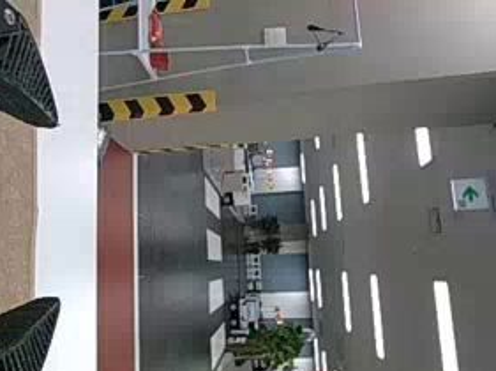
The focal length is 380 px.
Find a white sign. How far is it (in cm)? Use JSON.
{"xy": [468, 189], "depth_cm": 277.5}
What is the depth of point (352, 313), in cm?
797.9
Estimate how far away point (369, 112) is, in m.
2.428
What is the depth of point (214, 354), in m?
6.726
